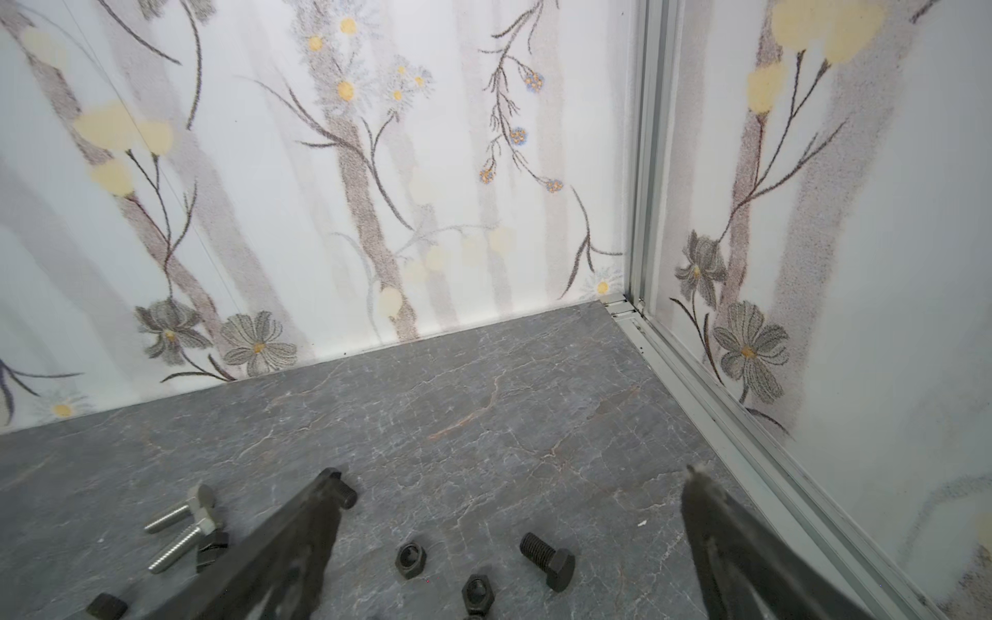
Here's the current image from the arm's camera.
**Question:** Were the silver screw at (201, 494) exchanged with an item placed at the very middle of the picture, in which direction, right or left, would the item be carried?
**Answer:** Left

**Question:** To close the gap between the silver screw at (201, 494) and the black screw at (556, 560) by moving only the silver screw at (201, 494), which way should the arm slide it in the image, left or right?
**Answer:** Right

